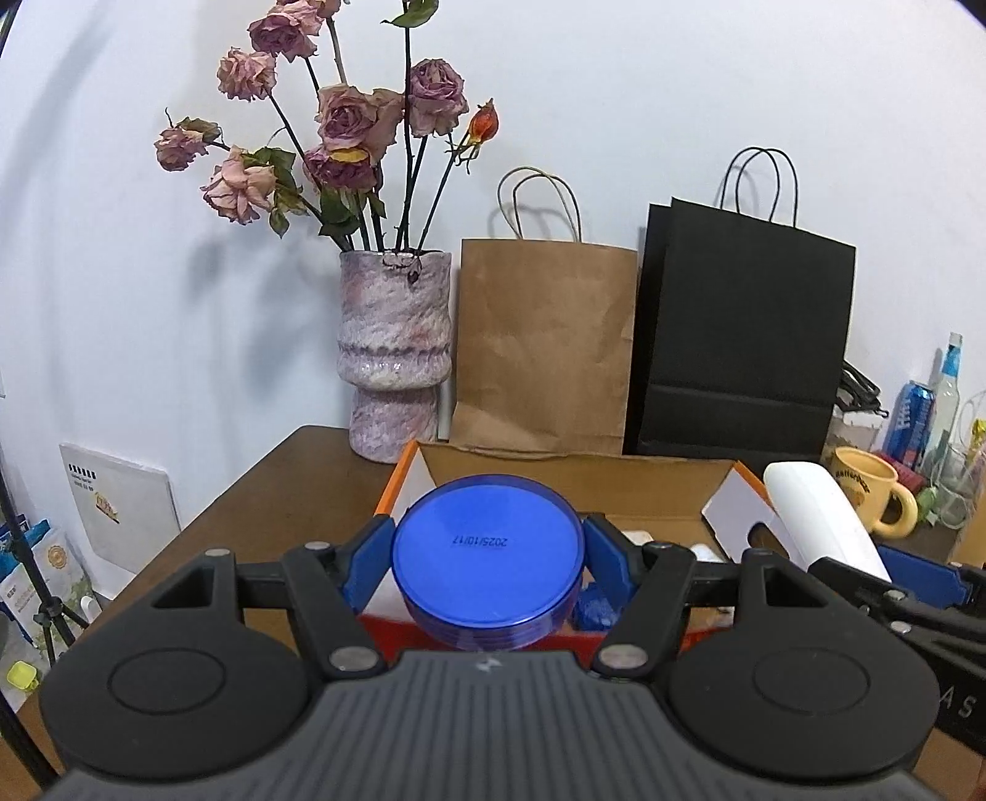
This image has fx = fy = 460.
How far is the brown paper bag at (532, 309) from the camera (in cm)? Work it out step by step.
Actual span ~ 20.4 cm
Edge pixels: (459, 304), (632, 316)
Span in the image = sqrt((632 - 459)**2 + (316 - 304)**2) = 173 px
Distance from the camera = focal length * actual span / span in the image = 460 * 20.4 / 173 = 54.2 cm
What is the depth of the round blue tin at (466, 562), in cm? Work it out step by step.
Actual span ~ 6.0 cm
Edge pixels: (392, 562), (583, 562)
Span in the image = 583 - 392 = 191 px
Distance from the camera = focal length * actual span / span in the image = 460 * 6.0 / 191 = 14.5 cm
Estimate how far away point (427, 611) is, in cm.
12.5
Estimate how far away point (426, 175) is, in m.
0.53
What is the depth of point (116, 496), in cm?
75.8
